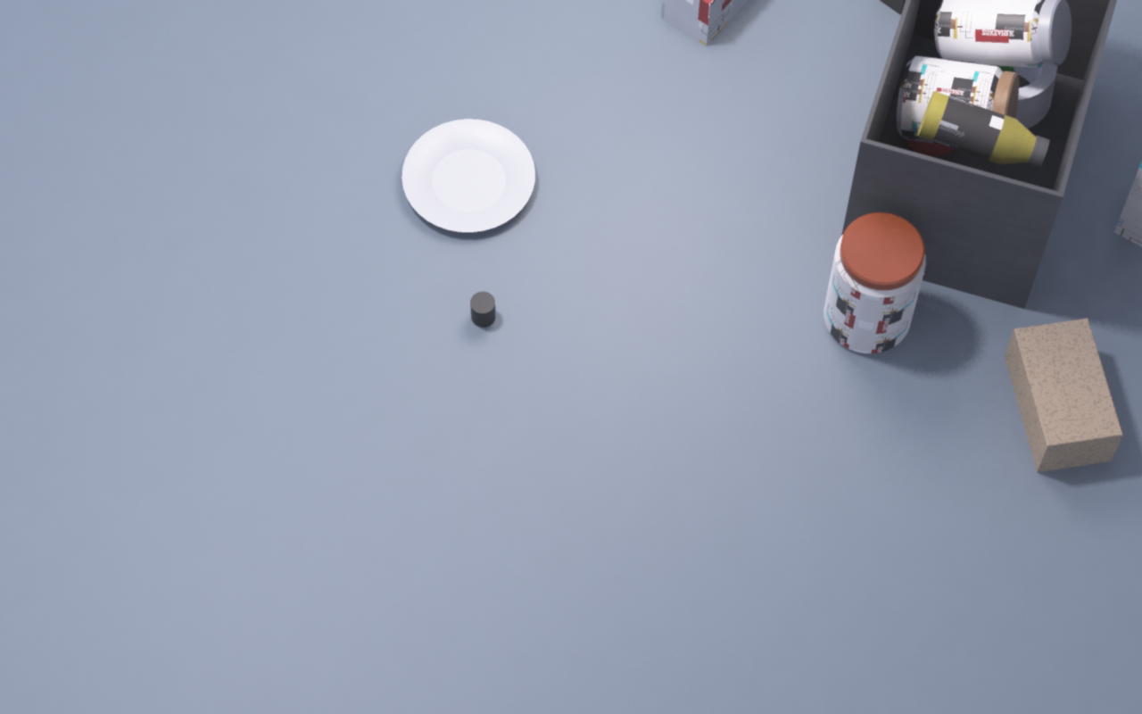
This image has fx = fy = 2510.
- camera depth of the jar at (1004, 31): 2.5 m
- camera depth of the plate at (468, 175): 2.7 m
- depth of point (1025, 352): 2.5 m
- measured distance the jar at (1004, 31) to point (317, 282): 0.7 m
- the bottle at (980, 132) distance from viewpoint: 2.5 m
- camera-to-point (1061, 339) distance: 2.5 m
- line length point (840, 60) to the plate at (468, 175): 0.4 m
